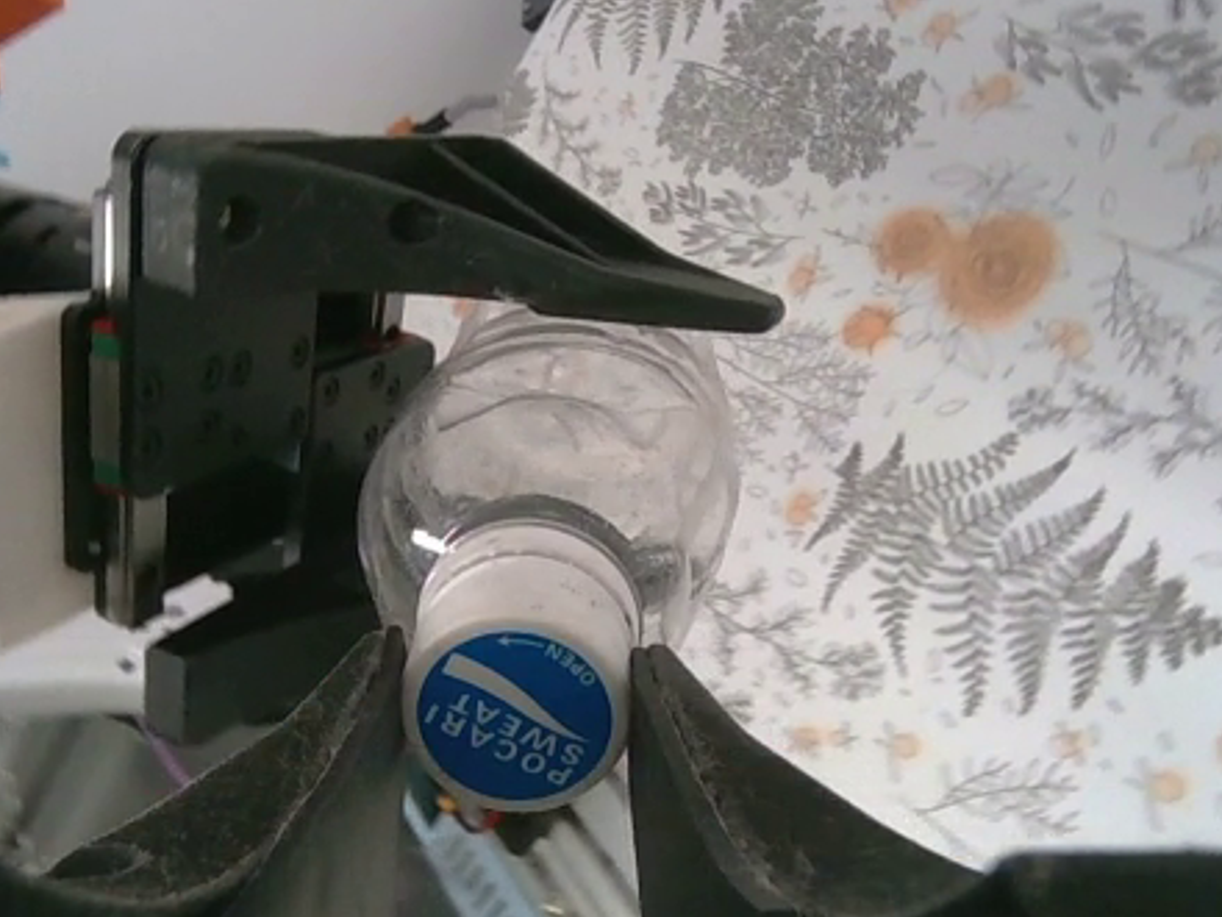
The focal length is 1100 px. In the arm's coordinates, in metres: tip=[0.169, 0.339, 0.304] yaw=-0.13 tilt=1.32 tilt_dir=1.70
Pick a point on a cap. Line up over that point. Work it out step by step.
Cap: at (523, 584)
Going straight down, the gripper lands at: (1174, 802)
Gap right in the picture ≈ 0.007 m, after correcting for the viewing angle (in raw pixels, the point is left of the landing spot)
Gap up in the picture ≈ 0.008 m
Picture right, in the arm's axes = (cos(yaw), sin(yaw)) = (cos(-0.13), sin(-0.13)) = (0.992, -0.130)
Picture up, in the arm's axes = (-sin(yaw), cos(yaw)) = (0.130, 0.992)
Move = gap right × picture right + gap up × picture up = 0.007 × (0.992, -0.130) + 0.008 × (0.130, 0.992) = (0.008, 0.007) m
Goal = tip + move = (0.169, 0.339) + (0.008, 0.007) = (0.177, 0.346) m
Length of the move = √(0.008² + 0.007²) = 0.011 m
Lined up before the move (within 0.02 m)? 0.011 < 0.02, so yes
